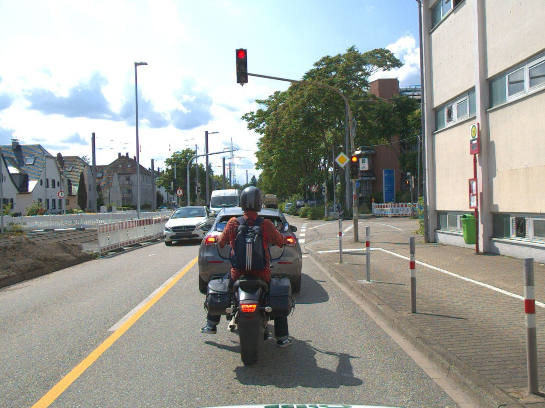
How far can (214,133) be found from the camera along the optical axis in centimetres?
5652

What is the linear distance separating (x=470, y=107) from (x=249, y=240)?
12.1m

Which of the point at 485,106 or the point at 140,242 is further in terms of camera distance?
the point at 140,242

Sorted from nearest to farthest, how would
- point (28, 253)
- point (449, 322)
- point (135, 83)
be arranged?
point (449, 322), point (28, 253), point (135, 83)

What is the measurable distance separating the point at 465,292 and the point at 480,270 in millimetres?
2795

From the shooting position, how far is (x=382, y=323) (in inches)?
282

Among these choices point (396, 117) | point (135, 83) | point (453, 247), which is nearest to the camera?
point (453, 247)

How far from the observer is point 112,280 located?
11556 millimetres

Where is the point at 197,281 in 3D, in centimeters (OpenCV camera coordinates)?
(-149, 147, 1101)

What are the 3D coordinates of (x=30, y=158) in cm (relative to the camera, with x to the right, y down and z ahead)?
(-3369, -604, 7691)

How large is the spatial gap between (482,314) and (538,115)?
6323 millimetres

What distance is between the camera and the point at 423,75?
1838cm

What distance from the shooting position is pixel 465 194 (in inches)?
615

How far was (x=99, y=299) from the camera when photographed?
9164 millimetres

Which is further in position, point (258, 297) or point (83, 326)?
point (83, 326)

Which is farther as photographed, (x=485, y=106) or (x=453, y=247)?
(x=453, y=247)

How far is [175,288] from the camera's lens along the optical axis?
9.95 metres

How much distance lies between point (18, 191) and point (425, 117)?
6156cm

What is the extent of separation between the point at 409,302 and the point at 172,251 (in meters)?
12.2

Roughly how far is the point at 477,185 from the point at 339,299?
685 cm

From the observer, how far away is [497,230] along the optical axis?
45.5 feet

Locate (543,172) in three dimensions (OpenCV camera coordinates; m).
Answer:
(5.65, -0.62, 11.40)

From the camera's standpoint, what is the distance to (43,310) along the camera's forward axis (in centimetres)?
845
